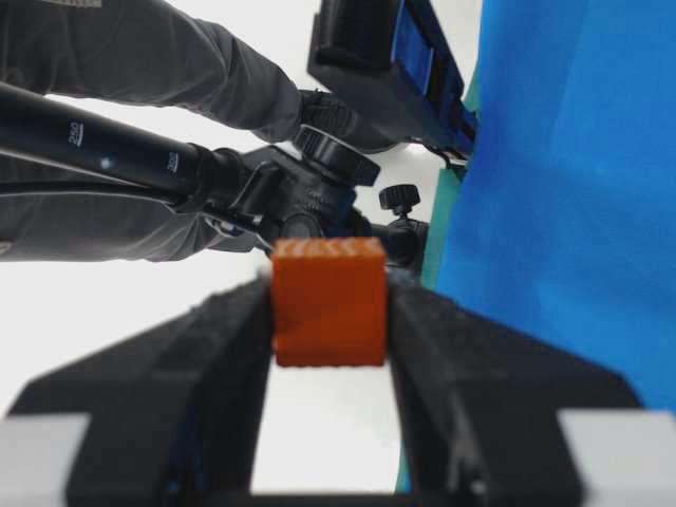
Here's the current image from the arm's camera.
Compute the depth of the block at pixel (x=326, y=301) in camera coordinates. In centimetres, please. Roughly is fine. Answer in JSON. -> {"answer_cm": 15}
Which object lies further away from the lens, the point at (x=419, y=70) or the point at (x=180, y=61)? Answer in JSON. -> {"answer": "point at (x=180, y=61)"}
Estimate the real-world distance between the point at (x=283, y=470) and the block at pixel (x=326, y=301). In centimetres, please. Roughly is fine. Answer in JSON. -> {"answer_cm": 128}
